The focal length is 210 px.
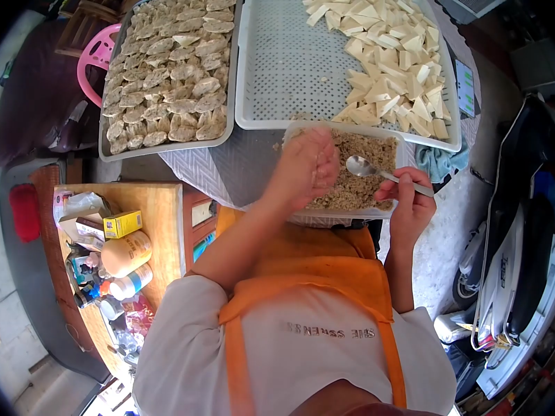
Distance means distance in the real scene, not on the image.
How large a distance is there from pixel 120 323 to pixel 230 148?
815 millimetres

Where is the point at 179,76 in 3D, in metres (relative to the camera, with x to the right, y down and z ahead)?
(-0.181, -0.248, 0.310)

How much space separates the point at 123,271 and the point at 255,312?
1.507ft

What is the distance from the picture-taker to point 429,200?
0.227 metres

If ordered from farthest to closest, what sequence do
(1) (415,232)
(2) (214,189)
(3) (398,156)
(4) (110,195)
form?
(4) (110,195)
(2) (214,189)
(3) (398,156)
(1) (415,232)

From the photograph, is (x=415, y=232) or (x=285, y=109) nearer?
(x=415, y=232)

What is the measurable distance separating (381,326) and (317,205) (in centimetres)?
21.3

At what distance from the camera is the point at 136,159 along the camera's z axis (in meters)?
1.161

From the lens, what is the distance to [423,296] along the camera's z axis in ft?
3.800

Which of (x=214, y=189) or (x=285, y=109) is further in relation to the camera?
(x=214, y=189)

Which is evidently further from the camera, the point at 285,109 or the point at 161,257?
the point at 161,257

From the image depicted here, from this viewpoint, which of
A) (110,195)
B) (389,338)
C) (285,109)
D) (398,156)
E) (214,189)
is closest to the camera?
(389,338)

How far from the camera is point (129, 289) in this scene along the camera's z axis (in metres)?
0.465

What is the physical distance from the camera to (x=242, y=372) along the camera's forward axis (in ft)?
0.473

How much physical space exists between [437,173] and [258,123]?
38.4cm

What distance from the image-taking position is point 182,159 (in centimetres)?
39.4

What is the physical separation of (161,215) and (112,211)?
16.3cm

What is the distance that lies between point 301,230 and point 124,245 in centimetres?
45.7

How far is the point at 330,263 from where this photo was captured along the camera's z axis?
303 mm

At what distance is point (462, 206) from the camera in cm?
102.2

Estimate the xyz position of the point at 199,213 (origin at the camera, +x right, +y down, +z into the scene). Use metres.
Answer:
(-0.314, 0.022, 0.814)

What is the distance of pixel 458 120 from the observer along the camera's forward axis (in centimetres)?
30.5

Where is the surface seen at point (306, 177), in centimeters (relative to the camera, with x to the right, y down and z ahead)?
(3.3, -3.5, 24.3)
